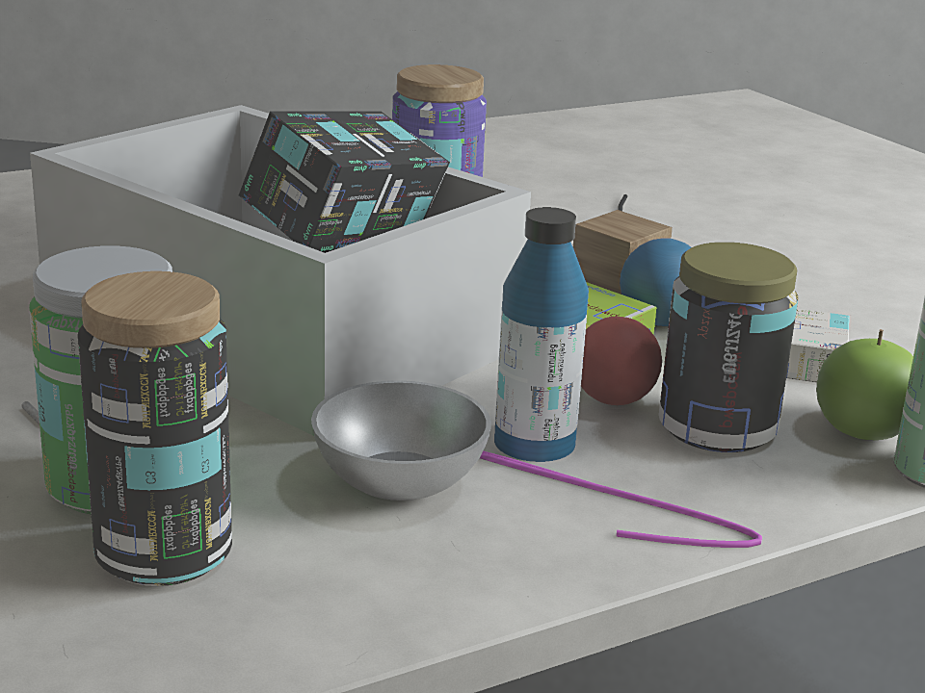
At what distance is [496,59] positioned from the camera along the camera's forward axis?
3.541m

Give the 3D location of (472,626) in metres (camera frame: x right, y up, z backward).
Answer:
(0.005, -0.143, -0.733)

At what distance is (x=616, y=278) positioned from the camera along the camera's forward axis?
1.121 m

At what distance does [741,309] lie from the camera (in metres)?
0.870

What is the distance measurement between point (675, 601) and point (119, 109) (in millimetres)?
3215

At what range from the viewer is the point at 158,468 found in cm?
71.8

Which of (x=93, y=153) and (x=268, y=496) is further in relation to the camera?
(x=93, y=153)

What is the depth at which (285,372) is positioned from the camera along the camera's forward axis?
35.88 inches

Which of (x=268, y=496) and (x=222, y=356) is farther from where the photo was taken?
(x=268, y=496)

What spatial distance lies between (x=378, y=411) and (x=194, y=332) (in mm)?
212

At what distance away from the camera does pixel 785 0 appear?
11.107 ft

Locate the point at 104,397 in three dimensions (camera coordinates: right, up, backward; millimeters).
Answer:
(-176, -25, -706)

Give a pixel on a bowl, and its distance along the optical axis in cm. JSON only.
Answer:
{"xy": [401, 436], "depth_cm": 89.2}

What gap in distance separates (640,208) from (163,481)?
2.395 ft

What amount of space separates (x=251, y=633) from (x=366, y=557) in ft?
0.296

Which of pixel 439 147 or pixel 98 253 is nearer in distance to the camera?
pixel 98 253

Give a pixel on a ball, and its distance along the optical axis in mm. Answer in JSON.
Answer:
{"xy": [620, 361], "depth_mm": 933}

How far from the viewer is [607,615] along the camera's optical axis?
0.756 metres

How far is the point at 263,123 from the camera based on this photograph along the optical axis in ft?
3.741
